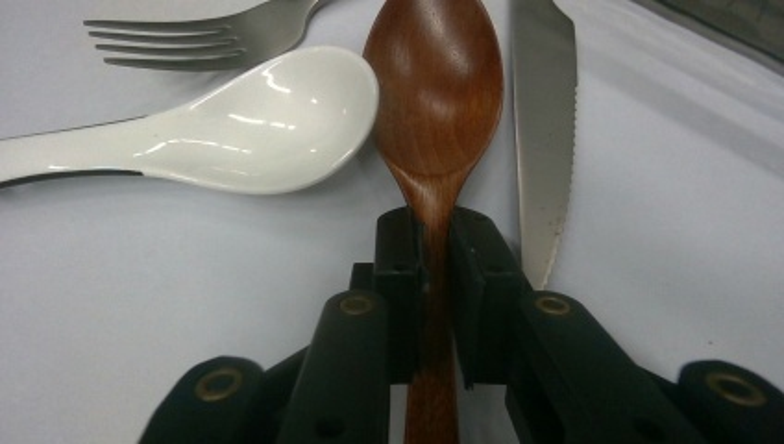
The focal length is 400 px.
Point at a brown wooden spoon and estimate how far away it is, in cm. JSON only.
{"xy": [435, 91], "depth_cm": 9.8}
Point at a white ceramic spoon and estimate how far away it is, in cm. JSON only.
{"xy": [250, 126], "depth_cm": 11.4}
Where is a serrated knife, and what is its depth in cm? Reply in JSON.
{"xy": [542, 119], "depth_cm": 12.1}
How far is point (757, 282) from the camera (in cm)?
11.0
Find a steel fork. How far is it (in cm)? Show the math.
Position in the image: (213, 32)
Endpoints: (103, 51), (305, 28)
Size in the image = √((305 − 103)² + (51 − 28)²) = 203 px
Physical size ≈ 7.0 cm
Distance from the camera = focal length × physical size / size in the image = 400 × 7.0 / 203 = 13.8 cm
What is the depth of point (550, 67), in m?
0.13
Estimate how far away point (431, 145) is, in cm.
9.8
